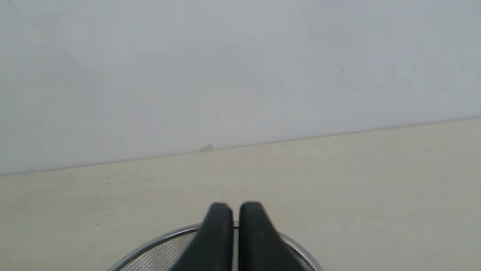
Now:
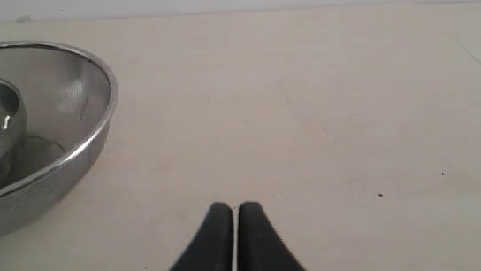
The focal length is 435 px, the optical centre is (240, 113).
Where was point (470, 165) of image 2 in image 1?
out of view
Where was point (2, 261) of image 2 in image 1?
out of view
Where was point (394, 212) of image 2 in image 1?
out of view
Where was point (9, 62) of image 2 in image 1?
hidden
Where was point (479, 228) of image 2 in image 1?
out of view
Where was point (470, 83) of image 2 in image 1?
out of view
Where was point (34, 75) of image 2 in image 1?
hidden
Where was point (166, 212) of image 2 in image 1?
out of view
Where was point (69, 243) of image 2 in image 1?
out of view
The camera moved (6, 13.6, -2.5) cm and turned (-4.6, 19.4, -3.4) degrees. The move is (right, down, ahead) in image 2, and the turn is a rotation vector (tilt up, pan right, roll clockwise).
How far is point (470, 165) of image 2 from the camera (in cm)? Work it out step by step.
Same point in image 1: out of view, so can't triangulate
Depth by eye ≈ 37.6 cm
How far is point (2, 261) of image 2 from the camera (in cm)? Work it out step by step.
Same point in image 1: out of view, so can't triangulate
Depth by eye ≈ 29.9 cm
